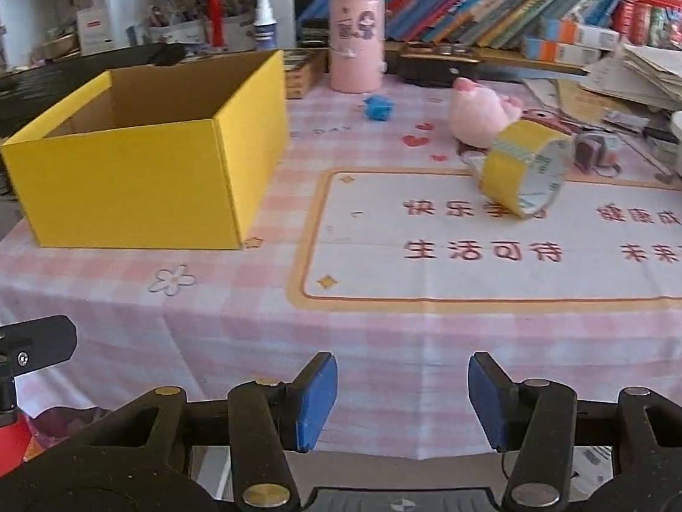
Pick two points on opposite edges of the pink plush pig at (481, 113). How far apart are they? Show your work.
Physical size ~ 7.3 cm
Edge pixels: (468, 146), (492, 88)
Apparent size = sqrt((492 - 468)**2 + (146 - 88)**2) = 63 px
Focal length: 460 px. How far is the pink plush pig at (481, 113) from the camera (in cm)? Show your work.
Depth = focal length * physical size / apparent size = 460 * 7.3 / 63 = 53.3 cm
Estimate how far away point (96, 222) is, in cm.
34.7
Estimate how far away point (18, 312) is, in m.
0.34
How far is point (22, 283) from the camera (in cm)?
32.3
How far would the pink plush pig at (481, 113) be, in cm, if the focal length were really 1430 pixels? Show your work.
Depth = focal length * physical size / apparent size = 1430 * 7.3 / 63 = 165.7 cm
